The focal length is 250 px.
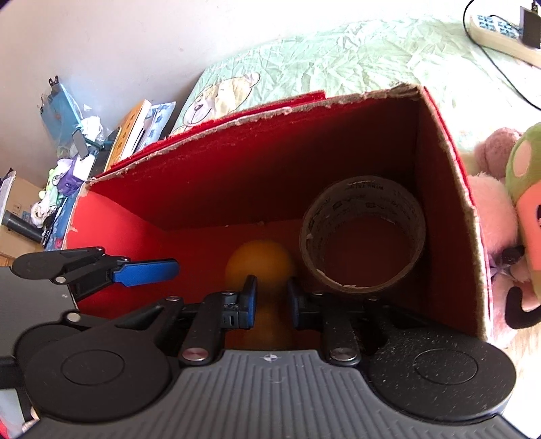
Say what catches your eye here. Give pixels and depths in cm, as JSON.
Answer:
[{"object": "orange ball", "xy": [258, 261], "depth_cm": 16.6}, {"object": "tape roll", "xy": [363, 236], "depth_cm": 20.3}]

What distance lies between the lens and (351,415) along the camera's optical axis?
0.119 ft

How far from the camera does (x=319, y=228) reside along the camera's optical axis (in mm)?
184

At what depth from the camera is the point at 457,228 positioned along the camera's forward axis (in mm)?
76

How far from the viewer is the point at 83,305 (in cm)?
18.4

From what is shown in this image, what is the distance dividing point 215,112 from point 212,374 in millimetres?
401

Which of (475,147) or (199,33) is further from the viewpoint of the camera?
(199,33)

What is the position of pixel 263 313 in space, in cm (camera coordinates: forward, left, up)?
(14.7, 0.4, -5.8)

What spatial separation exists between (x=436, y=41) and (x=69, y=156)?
1.016 meters

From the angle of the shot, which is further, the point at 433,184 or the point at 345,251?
the point at 345,251

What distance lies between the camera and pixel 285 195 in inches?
7.91

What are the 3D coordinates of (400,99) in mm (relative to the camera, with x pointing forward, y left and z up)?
(100, -63, 58)

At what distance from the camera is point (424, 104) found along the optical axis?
0.092 metres

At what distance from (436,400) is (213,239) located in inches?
10.02

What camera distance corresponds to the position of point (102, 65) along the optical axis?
1.536 feet

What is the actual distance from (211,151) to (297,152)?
0.055 metres

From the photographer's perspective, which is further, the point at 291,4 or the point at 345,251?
the point at 291,4

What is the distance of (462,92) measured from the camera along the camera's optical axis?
0.215 m
